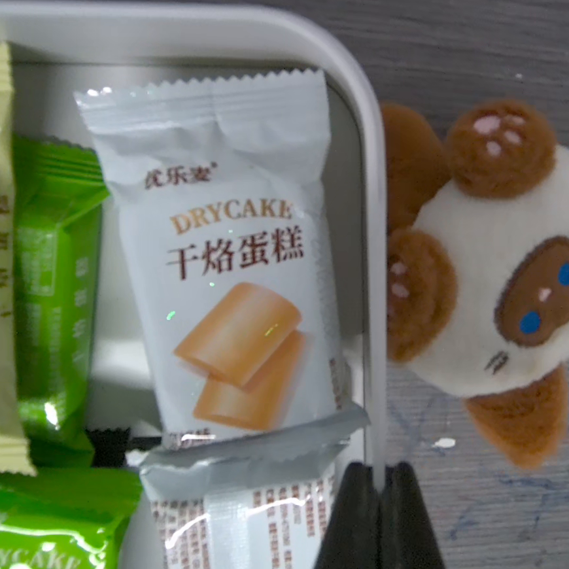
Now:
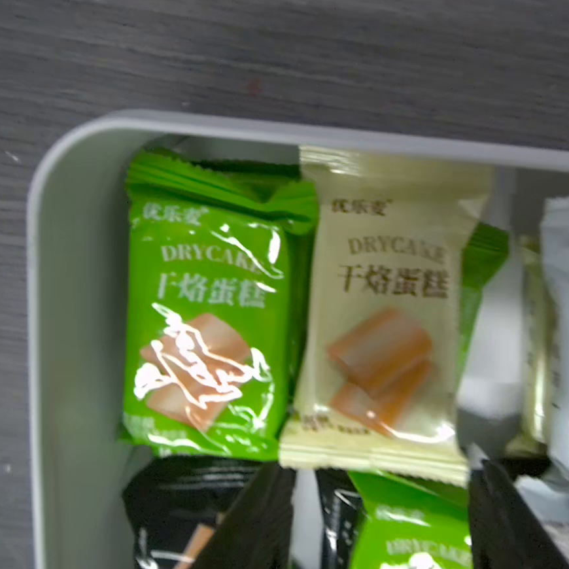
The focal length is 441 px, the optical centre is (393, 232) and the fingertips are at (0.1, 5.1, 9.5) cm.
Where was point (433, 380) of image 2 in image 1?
out of view
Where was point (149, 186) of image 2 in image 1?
out of view
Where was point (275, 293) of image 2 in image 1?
out of view
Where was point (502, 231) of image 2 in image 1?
[90, 152]
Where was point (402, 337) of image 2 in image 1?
out of view
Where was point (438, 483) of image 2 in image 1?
[7, 475]
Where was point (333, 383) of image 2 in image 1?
out of view
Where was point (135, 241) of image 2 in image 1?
out of view
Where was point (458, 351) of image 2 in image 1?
[6, 304]
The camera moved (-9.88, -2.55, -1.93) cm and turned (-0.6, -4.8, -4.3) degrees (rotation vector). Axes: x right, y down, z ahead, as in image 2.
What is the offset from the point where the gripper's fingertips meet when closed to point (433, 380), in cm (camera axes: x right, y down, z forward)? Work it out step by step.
Match in image 1: out of view, so can't triangulate
Depth ≈ 11.7 cm
Right of the camera ≈ 1.1 cm
Down from the camera ≈ 3.7 cm
From the fingertips = (right, down, depth) − fingertips = (1.1, 3.7, 11.7) − (0.1, 5.1, 9.5) = (1.0, -1.4, 2.2) cm
Would closing now pinch that exact spot? no
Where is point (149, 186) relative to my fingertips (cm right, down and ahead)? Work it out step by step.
Match in image 1: out of view, so can't triangulate
Depth ≈ 11.3 cm
Right of the camera = (x − centre x) × depth / focal length = (149 − 393) × 11.3 / 441 = -6.3 cm
Down from the camera = (y − centre y) × depth / focal length = (186 − 232) × 11.3 / 441 = -1.2 cm
From the fingertips = (right, down, depth) − fingertips = (-6.3, -1.2, 11.3) − (0.1, 5.1, 9.5) = (-6.4, -6.3, 1.8) cm
Would closing now pinch that exact spot? no
